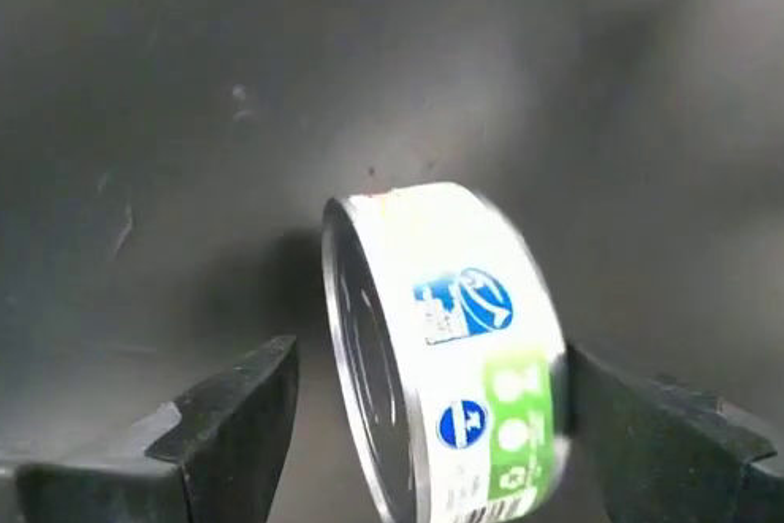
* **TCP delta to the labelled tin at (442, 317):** 0.000 meters right, 0.014 meters up, 0.009 meters back
